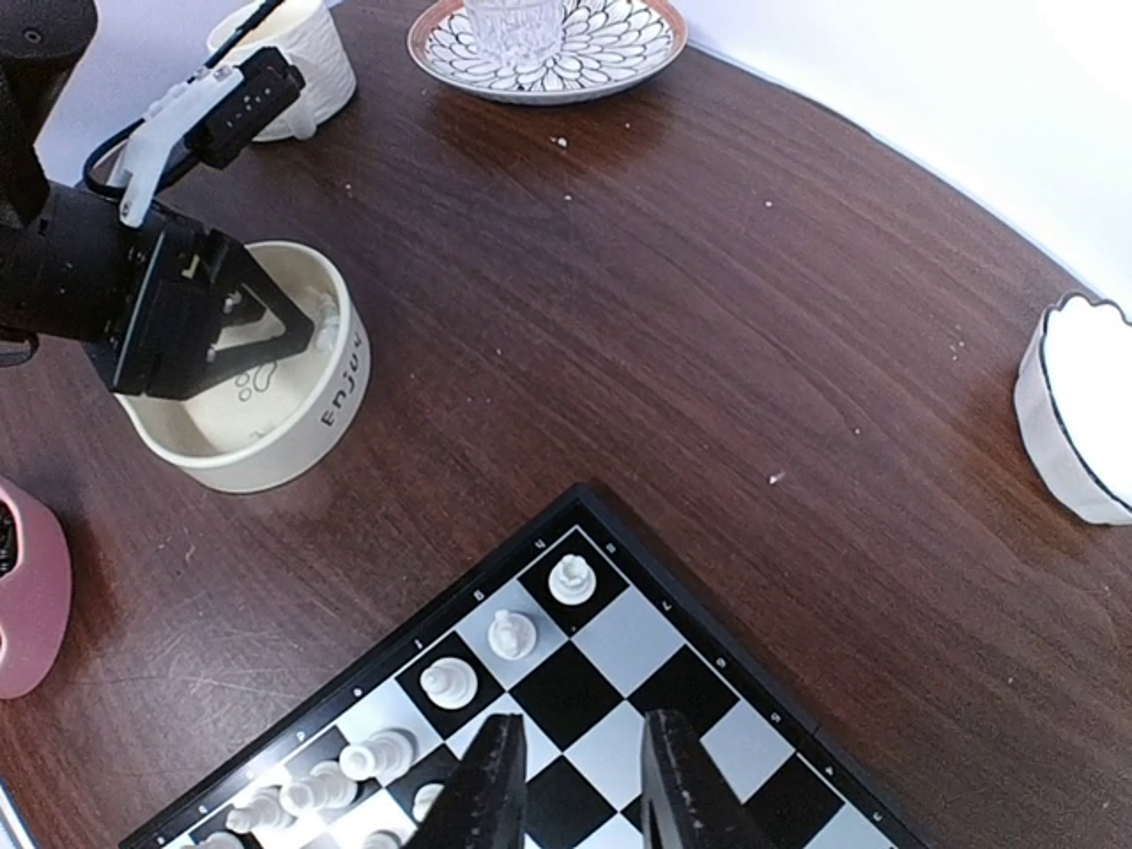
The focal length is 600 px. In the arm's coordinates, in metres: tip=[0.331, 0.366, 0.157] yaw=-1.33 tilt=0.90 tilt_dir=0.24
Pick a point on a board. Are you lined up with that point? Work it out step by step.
Board: at (619, 655)
Going straight down, the gripper lands at: (587, 726)
Offset right in the picture ≈ 0.013 m
Offset up in the picture ≈ 0.028 m
Picture right, in the arm's axes = (cos(yaw), sin(yaw)) = (cos(-1.33), sin(-1.33)) = (0.238, -0.971)
Picture up, in the arm's axes = (-sin(yaw), cos(yaw)) = (0.971, 0.238)
Move = offset right * picture right + offset up * picture up = 0.013 * (0.238, -0.971) + 0.028 * (0.971, 0.238) = (0.030, -0.006) m
Goal = tip + move = (0.331, 0.366) + (0.030, -0.006) = (0.361, 0.360) m
Length of the move = sqrt(0.030^2 + (-0.006)^2) = 0.031 m
Lined up (within 0.02 m)? 0.031 >= 0.02, so no
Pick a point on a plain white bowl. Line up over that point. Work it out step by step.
Plain white bowl: at (1083, 485)
Going straight down, the gripper lands at: (587, 726)
Offset right in the picture ≈ 0.250 m
Offset up in the picture ≈ 0.078 m
Picture right, in the arm's axes = (cos(yaw), sin(yaw)) = (cos(-1.33), sin(-1.33)) = (0.238, -0.971)
Picture up, in the arm's axes = (-sin(yaw), cos(yaw)) = (0.971, 0.238)
Move = offset right * picture right + offset up * picture up = 0.250 * (0.238, -0.971) + 0.078 * (0.971, 0.238) = (0.135, -0.224) m
Goal = tip + move = (0.331, 0.366) + (0.135, -0.224) = (0.466, 0.142) m
Length of the move = sqrt(0.135^2 + (-0.224)^2) = 0.262 m
Lined up before moving (within 0.02 m)? 0.262 >= 0.02, so no
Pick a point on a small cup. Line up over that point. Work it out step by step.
Small cup: at (301, 27)
Going straight down, the gripper lands at: (587, 726)
Offset right in the picture ≈ -0.180 m
Offset up in the picture ≈ 0.389 m
Picture right, in the arm's axes = (cos(yaw), sin(yaw)) = (cos(-1.33), sin(-1.33)) = (0.238, -0.971)
Picture up, in the arm's axes = (-sin(yaw), cos(yaw)) = (0.971, 0.238)
Move = offset right * picture right + offset up * picture up = -0.180 * (0.238, -0.971) + 0.389 * (0.971, 0.238) = (0.335, 0.267) m
Goal = tip + move = (0.331, 0.366) + (0.335, 0.267) = (0.666, 0.633) m
Length of the move = sqrt(0.335^2 + 0.267^2) = 0.428 m
Lined up before moving (within 0.02 m)? 0.428 >= 0.02, so no
